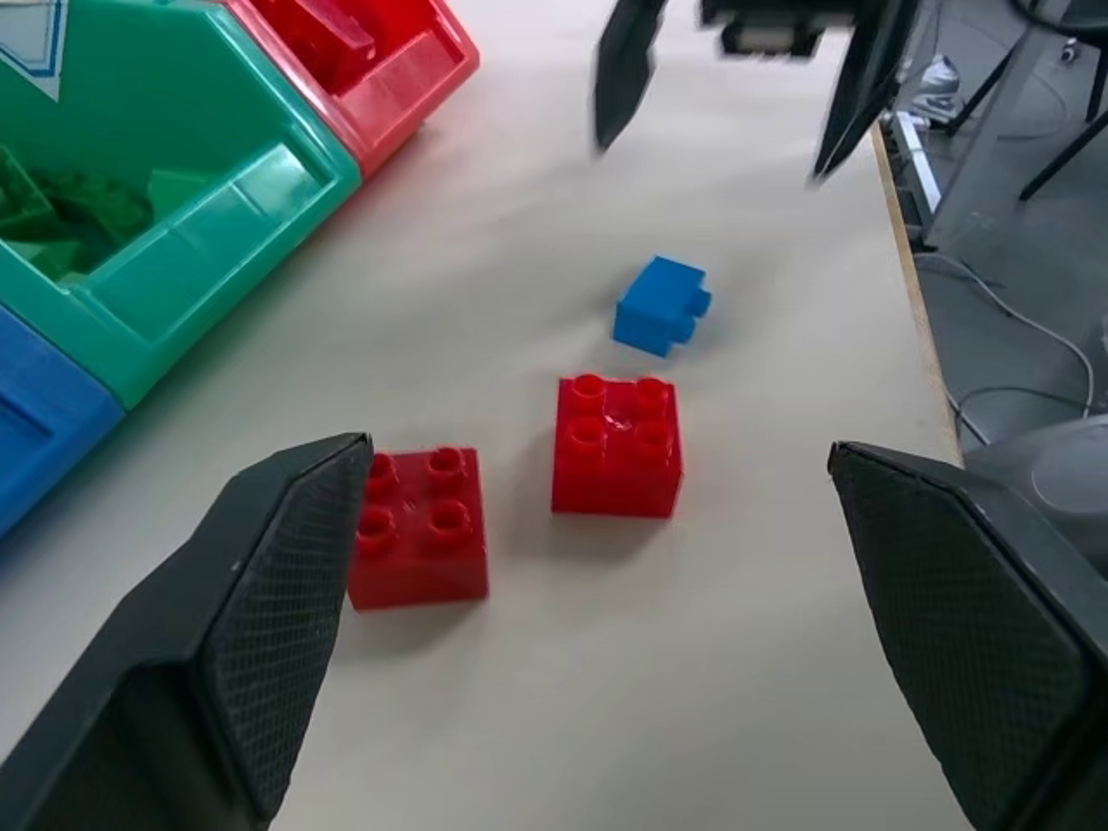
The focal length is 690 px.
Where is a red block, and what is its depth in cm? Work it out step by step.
Position in the image: (617, 442)
Opposite edges: (615, 513), (622, 381)
Apparent span = √((622 - 615)² + (513 - 381)²) = 132 px
Physical span ≈ 3.6 cm
Depth = focal length · physical span / apparent span = 690 · 3.6 / 132 = 18.8 cm
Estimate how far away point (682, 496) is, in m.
0.185
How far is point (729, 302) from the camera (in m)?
0.243
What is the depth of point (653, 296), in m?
0.224
